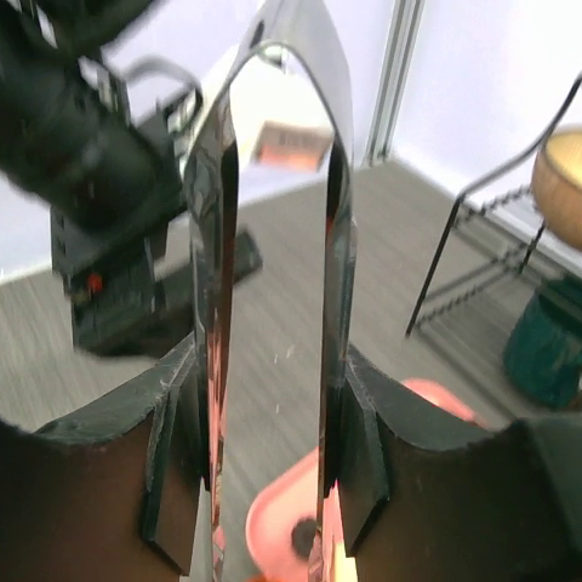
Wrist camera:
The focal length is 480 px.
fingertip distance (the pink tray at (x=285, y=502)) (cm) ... 25.6
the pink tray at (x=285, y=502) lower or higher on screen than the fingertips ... lower
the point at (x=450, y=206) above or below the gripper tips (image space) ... above
